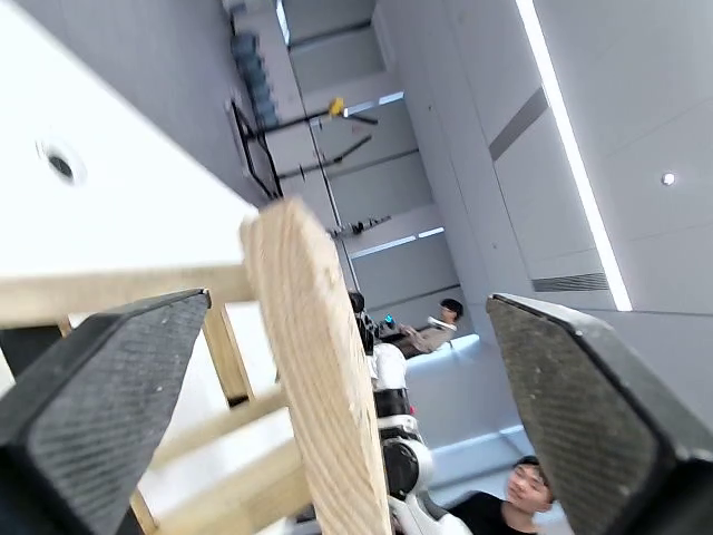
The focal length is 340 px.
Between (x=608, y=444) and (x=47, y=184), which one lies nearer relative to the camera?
(x=608, y=444)

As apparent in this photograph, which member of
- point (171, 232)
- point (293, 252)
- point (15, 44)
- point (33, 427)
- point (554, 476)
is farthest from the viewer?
point (171, 232)

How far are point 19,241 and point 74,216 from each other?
7.3 cm

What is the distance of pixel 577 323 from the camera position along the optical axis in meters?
0.06

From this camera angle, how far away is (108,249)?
372 millimetres

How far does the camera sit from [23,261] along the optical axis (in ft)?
0.89

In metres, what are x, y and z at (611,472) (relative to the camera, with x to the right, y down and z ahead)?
(0.038, 0.028, 0.050)

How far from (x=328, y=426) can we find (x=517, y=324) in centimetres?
9.1

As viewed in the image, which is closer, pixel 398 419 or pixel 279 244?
pixel 279 244

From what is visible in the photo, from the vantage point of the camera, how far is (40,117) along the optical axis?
0.32m

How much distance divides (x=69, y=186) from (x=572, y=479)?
451 millimetres

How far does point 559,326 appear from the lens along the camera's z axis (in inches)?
2.57

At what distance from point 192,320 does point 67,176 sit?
37.2 cm

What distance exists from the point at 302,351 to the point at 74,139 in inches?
15.85

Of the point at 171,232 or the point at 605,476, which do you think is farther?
the point at 171,232

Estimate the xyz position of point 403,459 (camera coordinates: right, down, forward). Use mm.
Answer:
(53, 195, 378)

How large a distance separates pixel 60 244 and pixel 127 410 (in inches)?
13.52

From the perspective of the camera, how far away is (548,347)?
0.07 metres

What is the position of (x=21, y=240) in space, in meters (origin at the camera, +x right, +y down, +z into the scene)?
(-0.273, -0.037, 0.273)

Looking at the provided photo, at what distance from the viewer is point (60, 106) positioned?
0.35m

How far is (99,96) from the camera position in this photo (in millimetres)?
426

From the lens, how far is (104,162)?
0.40m

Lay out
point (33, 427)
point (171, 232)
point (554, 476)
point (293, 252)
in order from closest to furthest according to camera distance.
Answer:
point (33, 427), point (554, 476), point (293, 252), point (171, 232)
